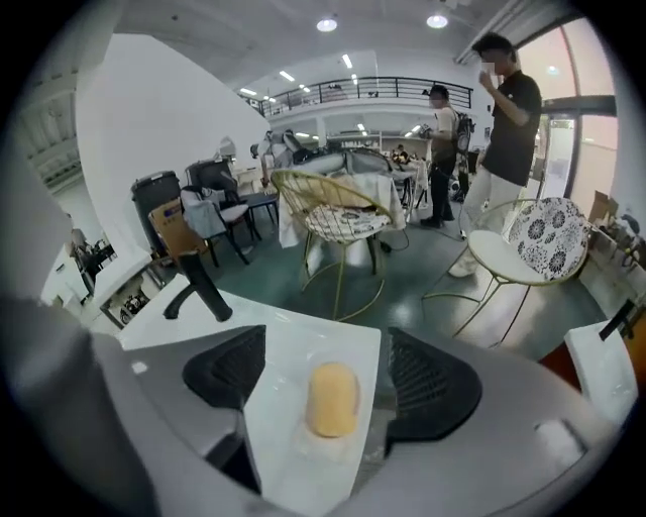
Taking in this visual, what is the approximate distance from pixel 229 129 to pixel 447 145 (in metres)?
3.641

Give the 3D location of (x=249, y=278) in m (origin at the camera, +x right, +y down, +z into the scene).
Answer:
(-0.613, 0.188, 1.125)

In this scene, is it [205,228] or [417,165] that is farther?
[417,165]

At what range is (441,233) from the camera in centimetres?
148.8

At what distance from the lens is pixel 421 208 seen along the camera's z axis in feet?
7.331

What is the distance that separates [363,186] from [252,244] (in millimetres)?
1321

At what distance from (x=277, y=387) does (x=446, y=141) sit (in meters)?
1.958

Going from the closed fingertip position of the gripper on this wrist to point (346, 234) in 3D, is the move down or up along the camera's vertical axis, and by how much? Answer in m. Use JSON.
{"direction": "up", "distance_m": 0.127}

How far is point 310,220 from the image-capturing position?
73.7 centimetres

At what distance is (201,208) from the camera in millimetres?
912

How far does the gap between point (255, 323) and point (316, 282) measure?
76.3 cm

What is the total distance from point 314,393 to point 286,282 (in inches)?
38.36

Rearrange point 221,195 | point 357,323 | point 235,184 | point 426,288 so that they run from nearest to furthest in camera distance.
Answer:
point 357,323 → point 426,288 → point 221,195 → point 235,184

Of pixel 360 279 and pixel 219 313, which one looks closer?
pixel 219 313

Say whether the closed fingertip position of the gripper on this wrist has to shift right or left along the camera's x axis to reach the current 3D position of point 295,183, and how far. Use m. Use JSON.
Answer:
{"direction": "left", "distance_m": 0.169}

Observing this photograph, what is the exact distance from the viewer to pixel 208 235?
103.2 cm

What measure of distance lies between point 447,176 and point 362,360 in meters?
1.919

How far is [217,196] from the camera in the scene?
4.089 ft

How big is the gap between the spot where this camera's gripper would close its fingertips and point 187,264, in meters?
0.273

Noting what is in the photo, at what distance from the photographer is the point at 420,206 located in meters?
2.268

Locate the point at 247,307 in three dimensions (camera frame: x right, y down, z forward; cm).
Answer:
(-18.9, 12.6, 32.8)

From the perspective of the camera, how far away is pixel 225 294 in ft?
1.189

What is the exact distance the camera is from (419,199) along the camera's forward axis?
2114 millimetres

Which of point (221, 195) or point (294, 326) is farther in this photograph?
point (221, 195)

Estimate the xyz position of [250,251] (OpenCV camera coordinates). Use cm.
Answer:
(-77.1, -2.6, 144.5)

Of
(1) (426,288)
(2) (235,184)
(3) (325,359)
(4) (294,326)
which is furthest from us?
(2) (235,184)

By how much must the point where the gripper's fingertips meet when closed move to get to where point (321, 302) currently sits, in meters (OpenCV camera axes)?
(-0.027, 0.240, 0.798)
